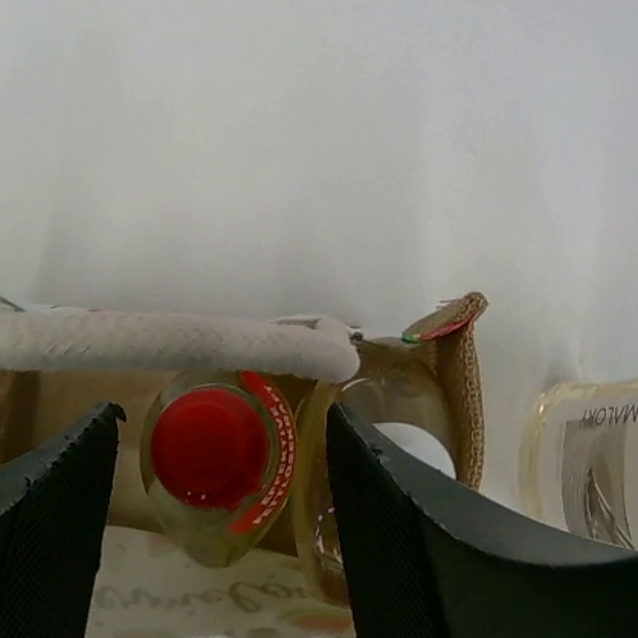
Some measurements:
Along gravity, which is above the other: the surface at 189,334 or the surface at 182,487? The surface at 189,334
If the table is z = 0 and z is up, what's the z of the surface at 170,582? 6.7 cm
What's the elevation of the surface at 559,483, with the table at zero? 4.2 cm
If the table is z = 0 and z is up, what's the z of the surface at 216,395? 19.9 cm
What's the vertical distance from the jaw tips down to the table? 19.5 cm
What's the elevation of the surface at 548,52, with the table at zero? 0.0 cm
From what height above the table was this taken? 34.5 cm
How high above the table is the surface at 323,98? 0.0 cm
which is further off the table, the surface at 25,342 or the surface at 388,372 The surface at 25,342
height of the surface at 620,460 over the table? 9.3 cm
